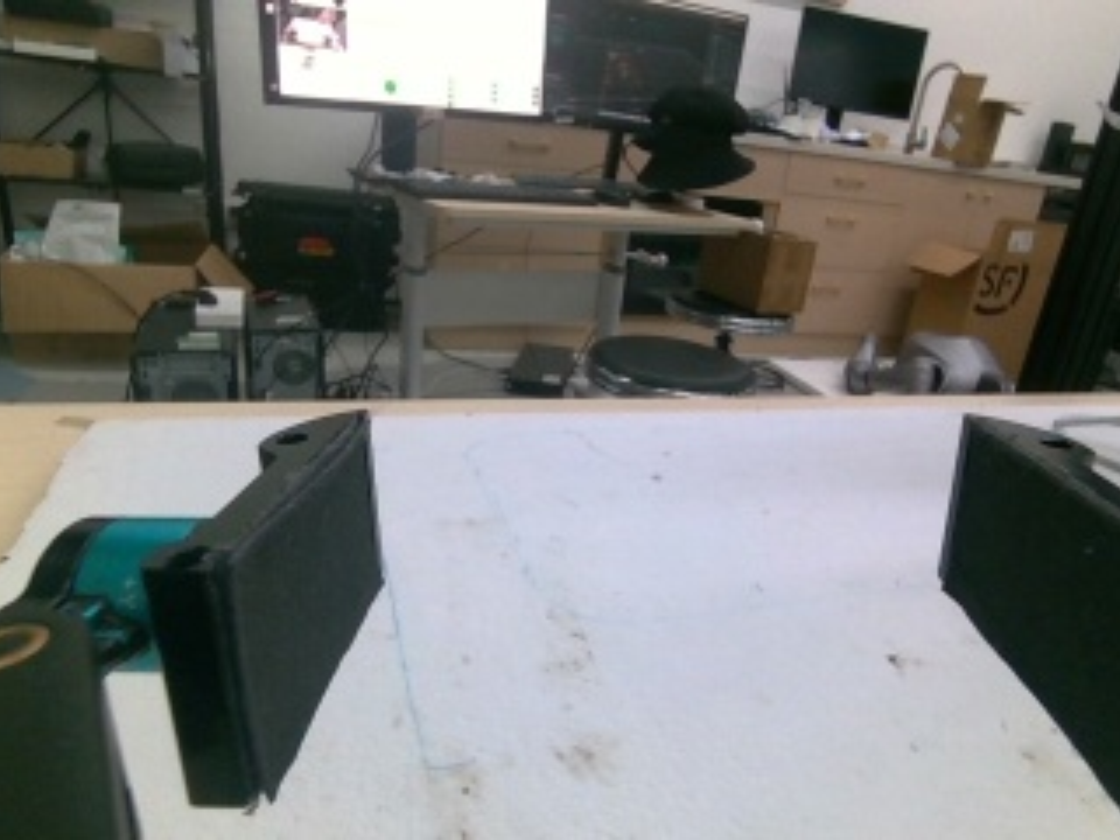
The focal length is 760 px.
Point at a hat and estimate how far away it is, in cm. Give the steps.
Location: (698, 113)
Opposite edges: (639, 145), (743, 130)
Apparent span = sqrt((743 - 639)**2 + (145 - 130)**2) = 105 px
Actual span ~ 23.6 cm
Depth = focal length * actual span / apparent span = 760 * 23.6 / 105 = 170.8 cm
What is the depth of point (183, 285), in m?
2.227
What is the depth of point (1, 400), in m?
1.865
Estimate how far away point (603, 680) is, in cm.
24.6
